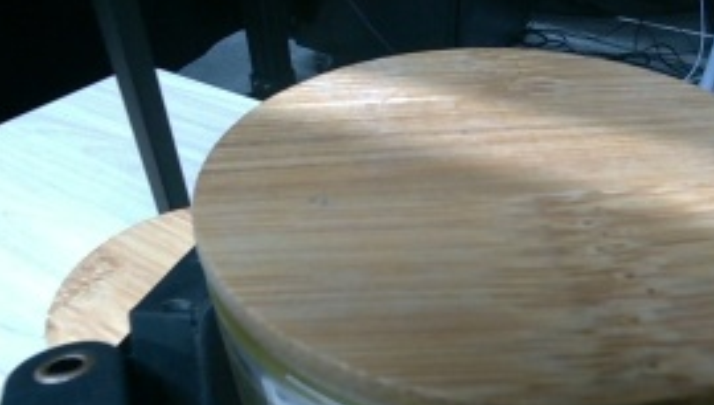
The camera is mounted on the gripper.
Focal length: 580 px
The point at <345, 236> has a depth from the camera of 6 cm.
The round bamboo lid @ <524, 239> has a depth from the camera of 6 cm.
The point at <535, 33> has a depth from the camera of 208 cm.
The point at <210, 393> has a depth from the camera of 8 cm.
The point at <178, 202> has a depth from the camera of 24 cm.
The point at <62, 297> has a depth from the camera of 15 cm.
